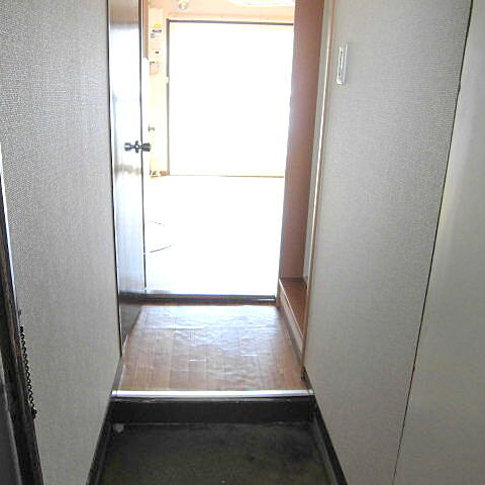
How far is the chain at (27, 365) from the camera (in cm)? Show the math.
Endpoints: (19, 324), (34, 418)
Actual size ≈ 19.2 cm
Size in the image = √((34 − 19)² + (418 − 324)²) = 95 px
Focal length ≈ 490 px
Distance = focal length × actual size ÷ size in the image = 490 × 19.2 ÷ 95 = 99.0 cm
